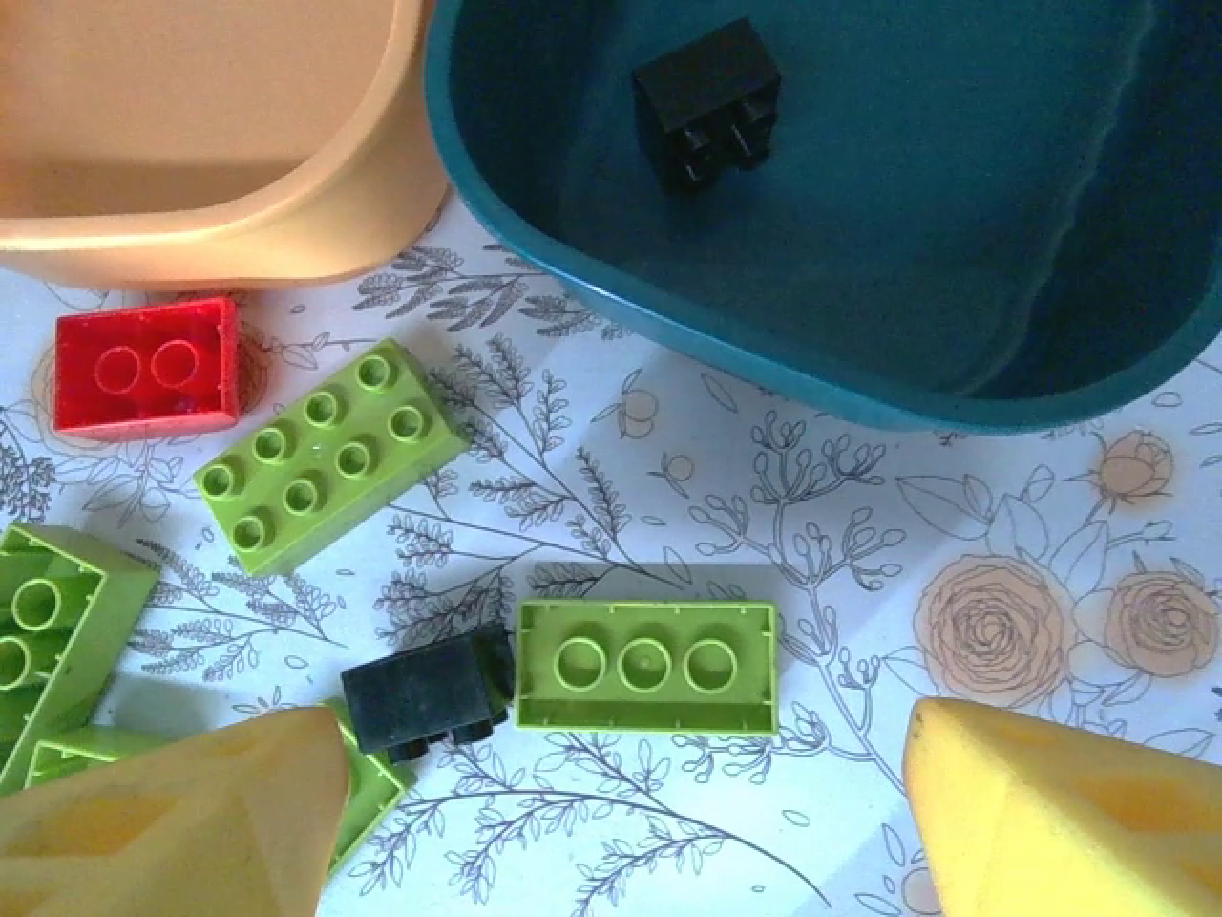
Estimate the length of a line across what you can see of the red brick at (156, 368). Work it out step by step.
Actual size ≈ 5.0 cm
Endpoints: (53, 376), (239, 363)
Apparent size = √((239 − 53)² + (376 − 363)²) = 186 px
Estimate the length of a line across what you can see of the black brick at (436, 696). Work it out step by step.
Actual size ≈ 3.8 cm
Endpoints: (354, 724), (511, 672)
Apparent size = √((511 − 354)² + (724 − 672)²) = 165 px
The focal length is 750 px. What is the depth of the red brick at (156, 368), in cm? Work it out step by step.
Distance from the camera = focal length × actual size / apparent size = 750 × 5.0 / 186 = 20.2 cm
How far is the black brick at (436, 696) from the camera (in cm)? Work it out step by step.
Distance from the camera = focal length × actual size / apparent size = 750 × 3.8 / 165 = 17.3 cm
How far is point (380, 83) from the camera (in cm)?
15.1
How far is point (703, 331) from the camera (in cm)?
13.7
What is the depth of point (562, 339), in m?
0.209
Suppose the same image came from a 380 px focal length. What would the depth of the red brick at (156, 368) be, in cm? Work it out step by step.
Distance from the camera = focal length × actual size / apparent size = 380 × 5.0 / 186 = 10.2 cm
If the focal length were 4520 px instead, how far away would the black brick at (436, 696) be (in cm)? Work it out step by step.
Distance from the camera = focal length × actual size / apparent size = 4520 × 3.8 / 165 = 104.1 cm
